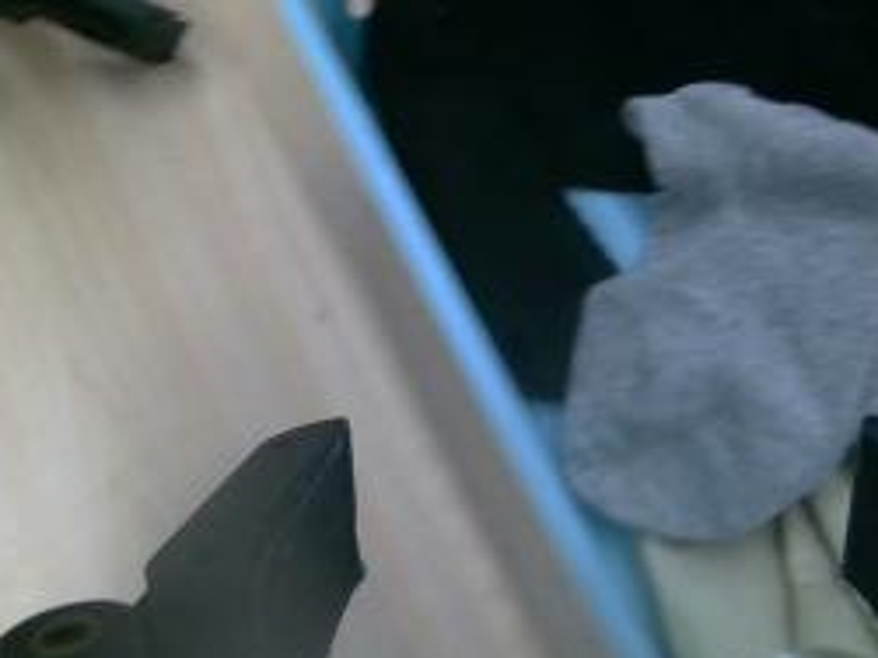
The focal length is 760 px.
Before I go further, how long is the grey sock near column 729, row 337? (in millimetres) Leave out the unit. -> 112
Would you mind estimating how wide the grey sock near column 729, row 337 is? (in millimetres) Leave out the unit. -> 74
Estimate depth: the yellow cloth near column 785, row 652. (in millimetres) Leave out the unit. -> 187
